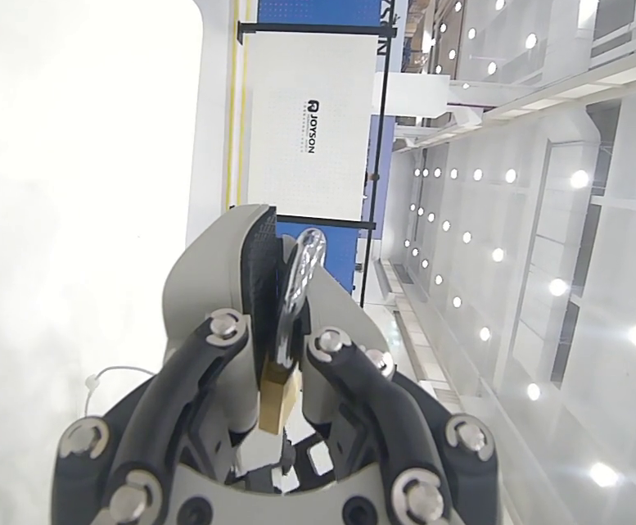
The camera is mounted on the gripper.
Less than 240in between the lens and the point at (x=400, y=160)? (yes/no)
no
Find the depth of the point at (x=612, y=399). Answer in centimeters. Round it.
596cm
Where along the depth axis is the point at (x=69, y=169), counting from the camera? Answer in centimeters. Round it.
31cm
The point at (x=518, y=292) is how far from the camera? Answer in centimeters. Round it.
788cm
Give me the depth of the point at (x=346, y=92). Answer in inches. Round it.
110in
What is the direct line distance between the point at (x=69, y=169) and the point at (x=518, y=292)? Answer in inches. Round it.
340in
